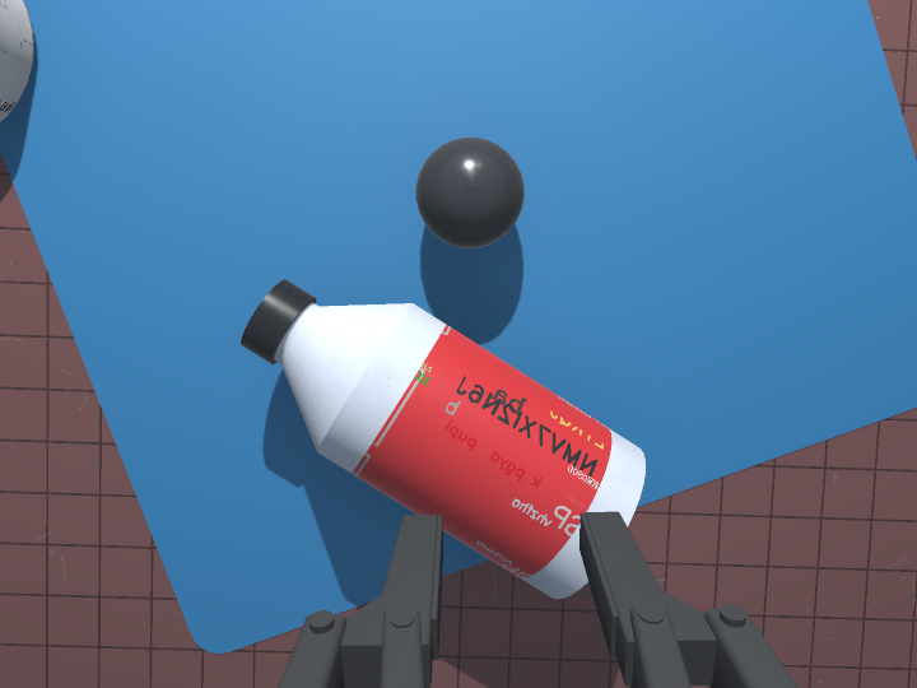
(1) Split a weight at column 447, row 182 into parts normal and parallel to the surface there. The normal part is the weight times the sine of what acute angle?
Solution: 65°
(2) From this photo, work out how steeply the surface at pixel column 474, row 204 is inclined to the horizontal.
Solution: 21°
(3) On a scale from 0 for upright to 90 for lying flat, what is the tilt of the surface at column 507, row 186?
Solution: 50°
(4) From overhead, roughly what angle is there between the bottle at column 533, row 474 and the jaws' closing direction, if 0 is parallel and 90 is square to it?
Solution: 34°
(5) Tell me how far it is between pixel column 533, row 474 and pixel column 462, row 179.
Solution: 108 millimetres
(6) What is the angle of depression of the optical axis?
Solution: 86°
